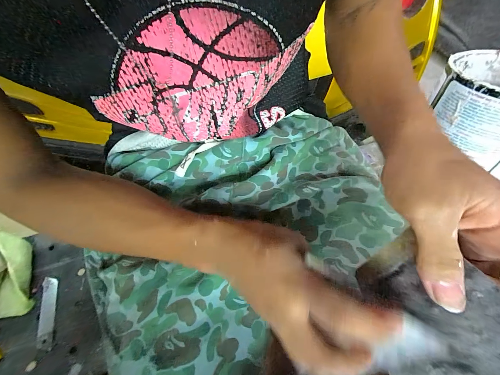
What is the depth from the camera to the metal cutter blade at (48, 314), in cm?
34.5
